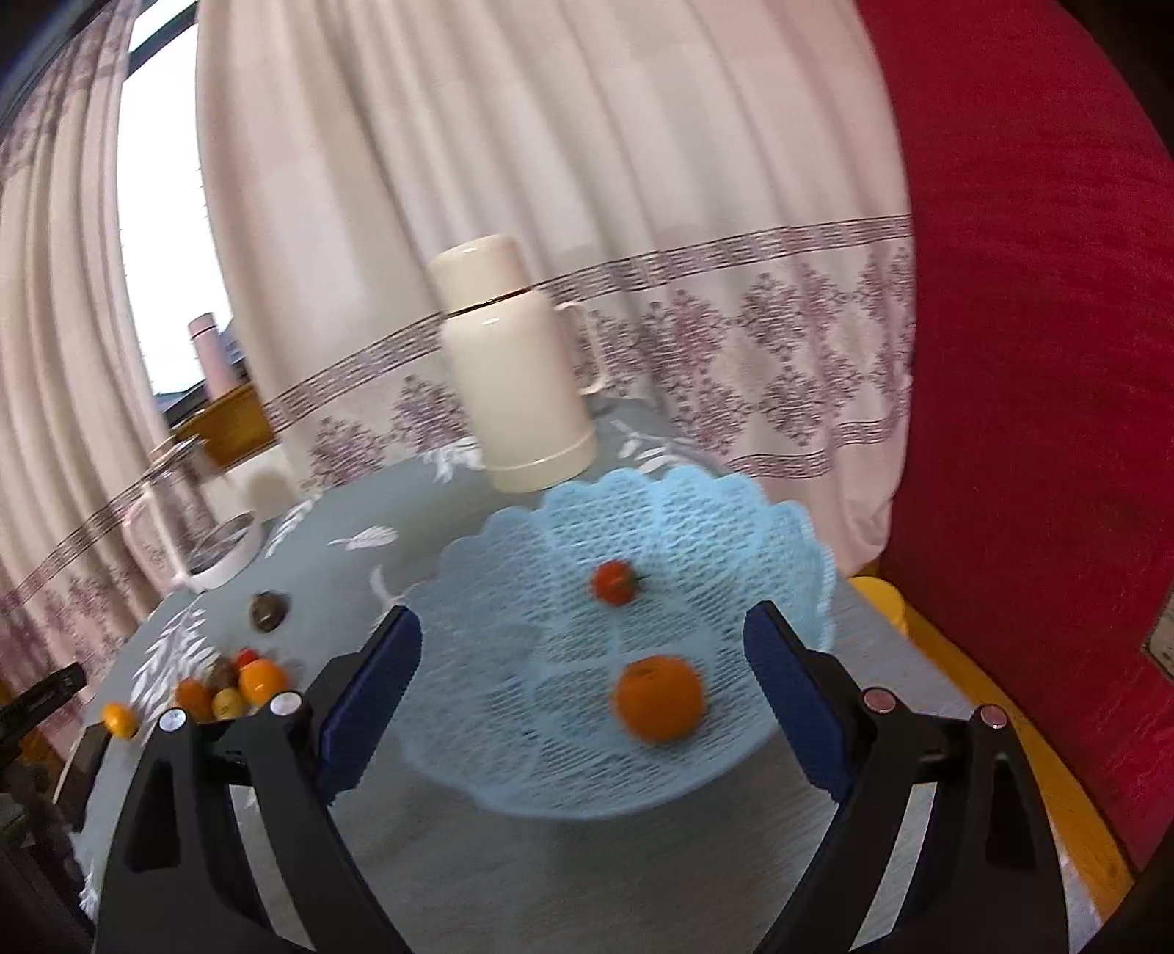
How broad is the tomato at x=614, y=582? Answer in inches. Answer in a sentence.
Measured across, the tomato at x=614, y=582 comes to 1 in.
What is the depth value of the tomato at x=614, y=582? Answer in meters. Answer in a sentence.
The tomato at x=614, y=582 sits 0.25 m from the camera.
